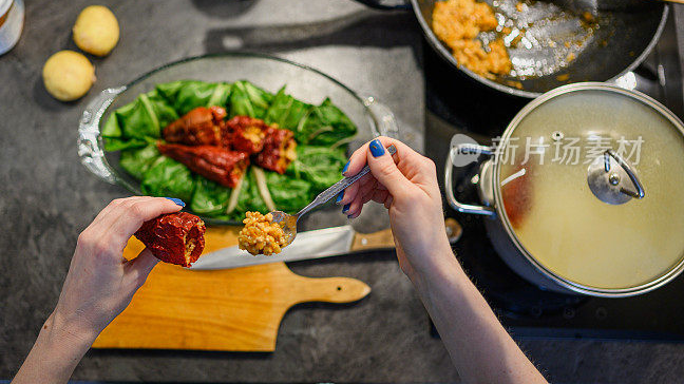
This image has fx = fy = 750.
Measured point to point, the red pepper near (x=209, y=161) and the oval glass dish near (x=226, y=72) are 13 cm apart.
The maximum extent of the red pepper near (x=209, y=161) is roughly 9 cm.
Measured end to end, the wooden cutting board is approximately 29 cm.
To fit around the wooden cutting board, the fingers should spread 13 cm.
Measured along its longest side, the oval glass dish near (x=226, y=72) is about 34 cm.
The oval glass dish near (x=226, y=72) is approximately 19 cm in width.
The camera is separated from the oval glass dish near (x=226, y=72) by 86 cm.
